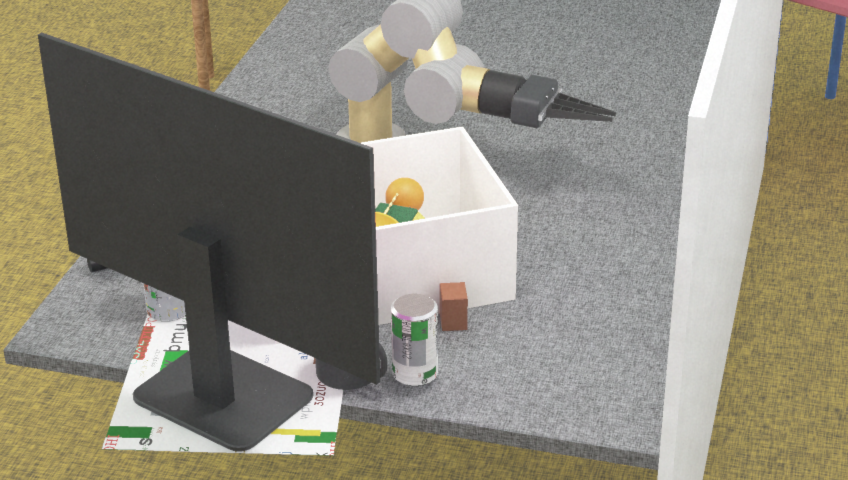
Going straight from the block at pixel (453, 306) to pixel (68, 171) covers 0.60 meters.
The monitor at pixel (218, 232) and pixel (825, 198) differ in depth, and the closer of them is the monitor at pixel (218, 232).
Pixel (180, 409) sits 2.33 meters from the camera.
From the monitor at pixel (218, 232) to pixel (825, 198) it is 2.21 meters.
The block at pixel (453, 306) has a depth from the camera of 2.48 meters.
From where the picture was taken, pixel (96, 185) is about 2.32 meters away.
From the lens, the can at pixel (414, 339) is about 2.34 meters away.
From the viewpoint of this photo, pixel (374, 98) is 2.87 meters away.
